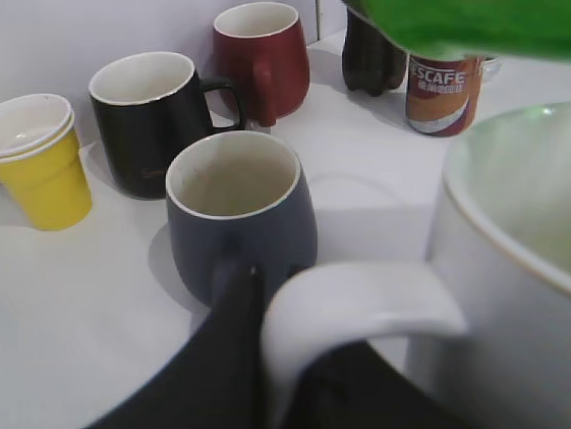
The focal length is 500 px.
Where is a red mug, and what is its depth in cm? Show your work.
Pixel: (259, 42)
Endpoints: (219, 72), (306, 56)
Size in pixels = √((306 - 219)² + (72 - 56)²) = 88 px
Real size ≈ 8.3 cm
Depth = focal length × real size / size in pixels = 500 × 8.3 / 88 = 47.2 cm
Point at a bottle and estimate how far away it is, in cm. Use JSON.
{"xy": [375, 64], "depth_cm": 47.7}
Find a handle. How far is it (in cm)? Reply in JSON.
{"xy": [214, 83], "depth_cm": 40.4}
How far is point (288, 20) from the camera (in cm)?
47.1
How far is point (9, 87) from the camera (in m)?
0.417
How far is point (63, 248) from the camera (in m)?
0.373
